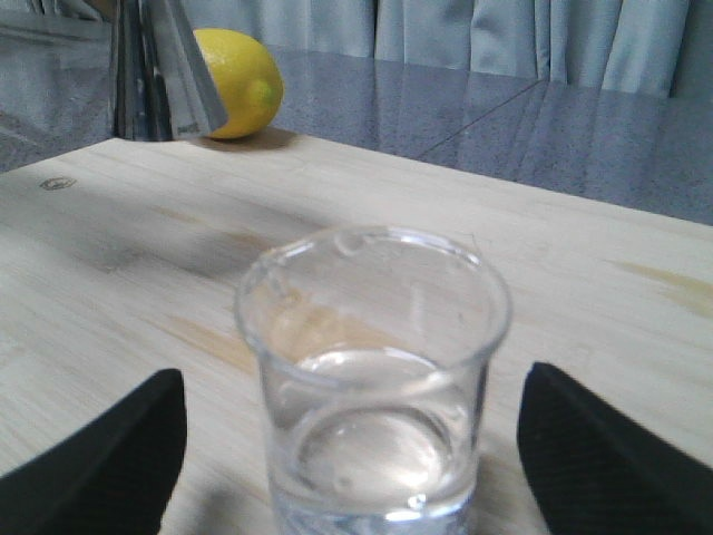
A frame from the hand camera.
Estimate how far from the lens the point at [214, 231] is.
0.244 m
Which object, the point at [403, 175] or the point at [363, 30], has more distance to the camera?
The point at [363, 30]
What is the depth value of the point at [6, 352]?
0.176 m
